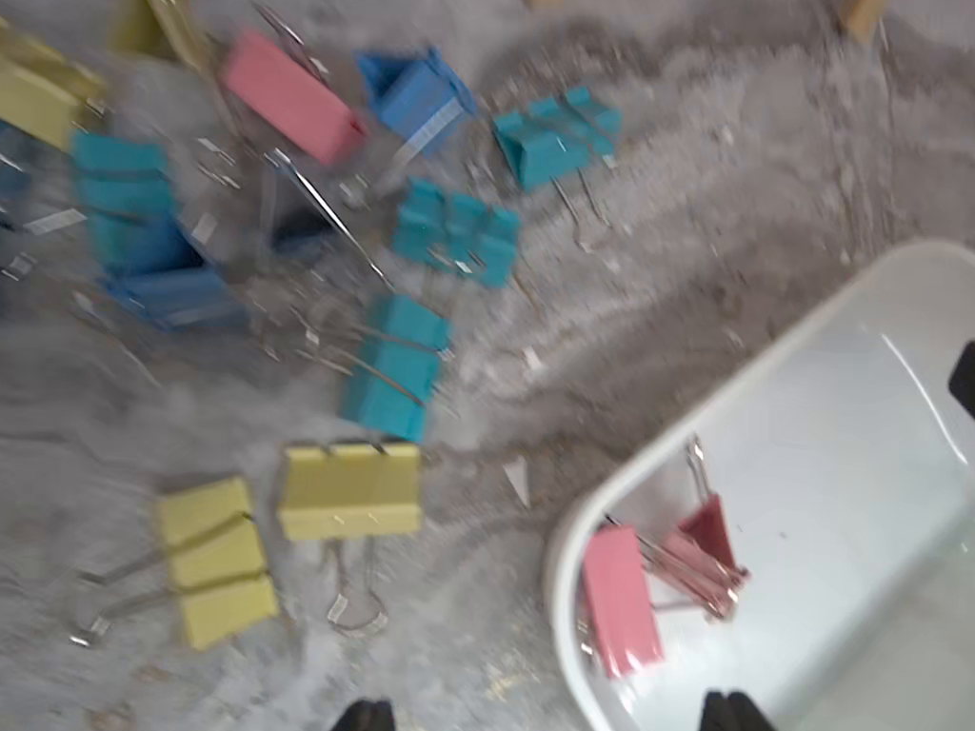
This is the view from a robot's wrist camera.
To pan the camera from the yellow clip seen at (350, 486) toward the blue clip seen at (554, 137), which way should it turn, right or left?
right
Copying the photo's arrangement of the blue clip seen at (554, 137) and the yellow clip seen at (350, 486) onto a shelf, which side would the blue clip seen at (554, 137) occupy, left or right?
right
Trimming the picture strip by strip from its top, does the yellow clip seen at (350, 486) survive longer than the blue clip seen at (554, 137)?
yes
